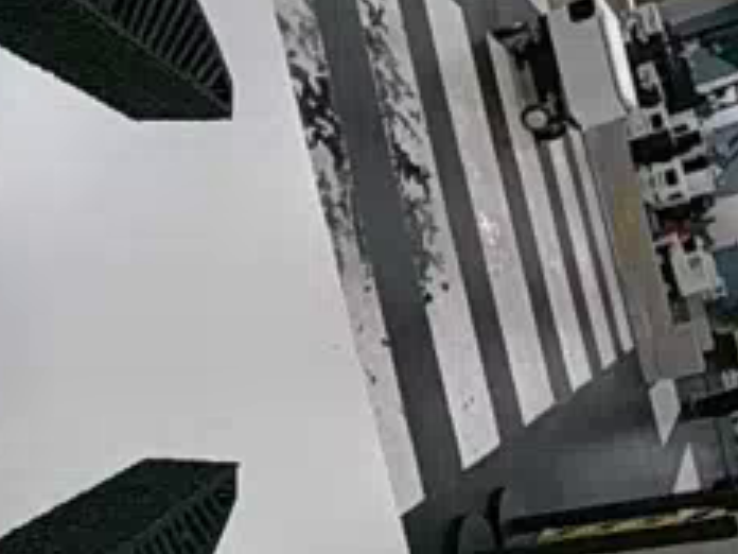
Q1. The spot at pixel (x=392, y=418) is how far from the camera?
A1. 2.14 meters

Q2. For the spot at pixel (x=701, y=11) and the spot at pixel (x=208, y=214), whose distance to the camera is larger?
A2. The spot at pixel (x=701, y=11)

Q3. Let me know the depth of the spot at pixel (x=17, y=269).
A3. 0.39 meters

